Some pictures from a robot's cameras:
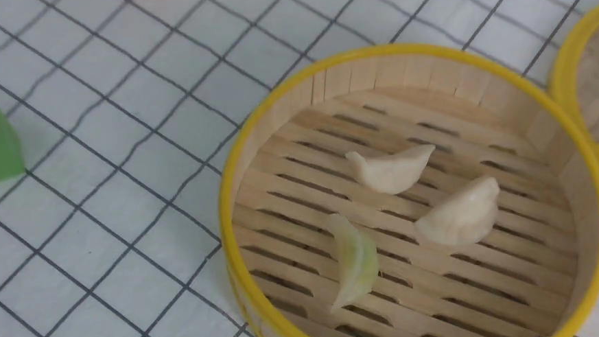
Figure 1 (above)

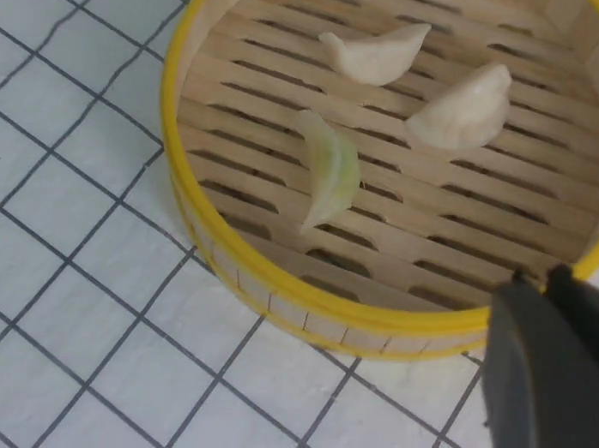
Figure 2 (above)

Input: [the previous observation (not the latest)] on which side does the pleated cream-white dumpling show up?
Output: right
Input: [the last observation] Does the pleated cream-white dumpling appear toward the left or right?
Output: right
